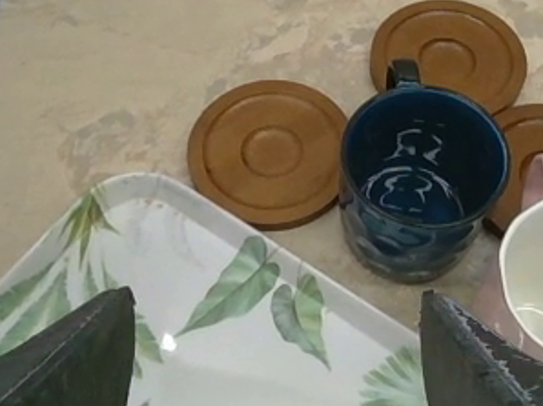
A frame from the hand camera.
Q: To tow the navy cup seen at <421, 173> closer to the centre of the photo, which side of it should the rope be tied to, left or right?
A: Left.
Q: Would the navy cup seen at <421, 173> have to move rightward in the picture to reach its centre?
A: No.
